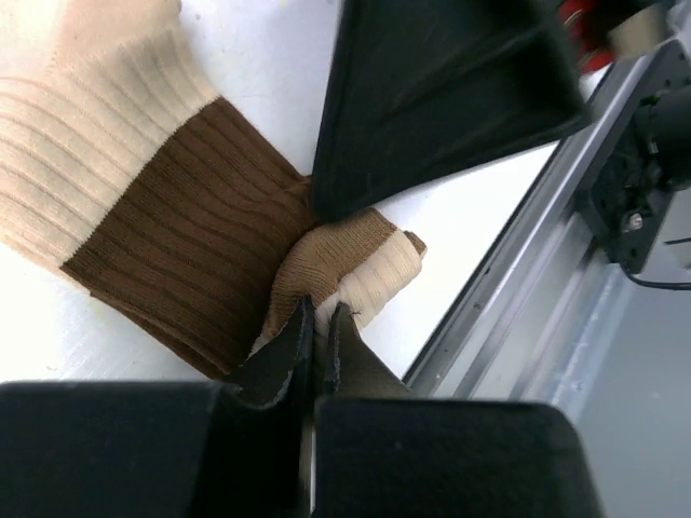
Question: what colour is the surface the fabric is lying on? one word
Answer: white

Question: I need to know which is nearer the camera, the surface at (107,354) or the surface at (305,153).
Answer: The surface at (107,354).

Question: What is the Euclidean distance between the tabletop near (254,55) and the spot near (185,231)?
Answer: 3.1 in.

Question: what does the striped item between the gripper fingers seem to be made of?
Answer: ribbed knit fabric

Question: Given the tabletop near (254,55) and the spot near (185,231), return the one closer to the camera.
Answer: The spot near (185,231).

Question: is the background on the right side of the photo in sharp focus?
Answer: no, the background on the right looks blurry.

